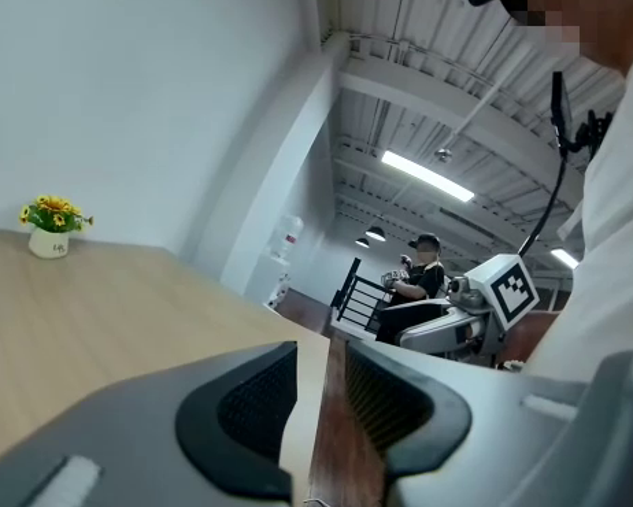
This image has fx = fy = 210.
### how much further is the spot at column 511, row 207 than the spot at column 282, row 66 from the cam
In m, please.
about 1.238 meters

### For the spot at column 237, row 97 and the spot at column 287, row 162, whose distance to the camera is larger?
the spot at column 287, row 162

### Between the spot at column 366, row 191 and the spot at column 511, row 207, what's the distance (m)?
about 2.805 meters

